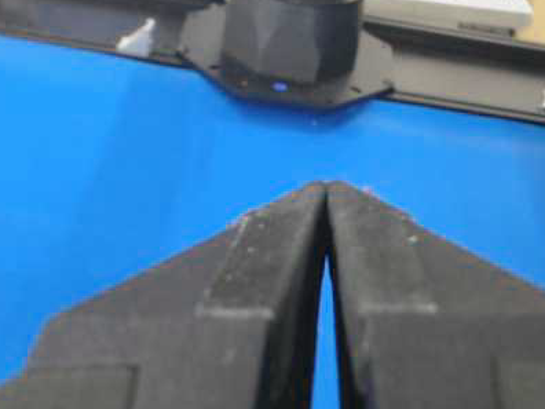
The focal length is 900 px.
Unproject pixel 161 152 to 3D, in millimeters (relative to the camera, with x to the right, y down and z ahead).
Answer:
(-86, -41, 701)

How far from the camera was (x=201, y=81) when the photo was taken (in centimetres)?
80.3

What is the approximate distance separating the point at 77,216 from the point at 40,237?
0.033 meters

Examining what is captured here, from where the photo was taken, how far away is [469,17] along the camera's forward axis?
1181 mm

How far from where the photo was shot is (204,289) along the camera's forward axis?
3.96 inches

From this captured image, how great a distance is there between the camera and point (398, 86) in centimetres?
83.5

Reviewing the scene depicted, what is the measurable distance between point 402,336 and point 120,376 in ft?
0.086

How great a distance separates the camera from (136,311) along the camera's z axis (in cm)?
9.3

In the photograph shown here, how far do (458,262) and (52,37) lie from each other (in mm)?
744

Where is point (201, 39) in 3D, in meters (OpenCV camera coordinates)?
(-0.066, -0.155, 0.840)

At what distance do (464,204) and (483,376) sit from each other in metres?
0.641

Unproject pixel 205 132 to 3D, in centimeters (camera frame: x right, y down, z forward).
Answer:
(-5.4, -5.9, 73.5)

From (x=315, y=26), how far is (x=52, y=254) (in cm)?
32.0

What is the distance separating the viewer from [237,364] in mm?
83

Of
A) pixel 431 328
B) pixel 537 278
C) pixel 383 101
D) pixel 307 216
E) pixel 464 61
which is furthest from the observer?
pixel 464 61

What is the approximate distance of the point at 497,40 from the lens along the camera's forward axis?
37.24 inches

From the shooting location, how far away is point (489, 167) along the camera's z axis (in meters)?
0.757

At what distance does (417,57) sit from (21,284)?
19.70 inches

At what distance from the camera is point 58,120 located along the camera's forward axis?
2.325 feet

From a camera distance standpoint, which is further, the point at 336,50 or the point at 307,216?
the point at 336,50

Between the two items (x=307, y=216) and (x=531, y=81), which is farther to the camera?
(x=531, y=81)

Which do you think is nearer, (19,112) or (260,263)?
(260,263)

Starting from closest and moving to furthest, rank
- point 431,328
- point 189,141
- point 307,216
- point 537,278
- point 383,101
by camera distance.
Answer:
point 431,328 < point 307,216 < point 537,278 < point 189,141 < point 383,101
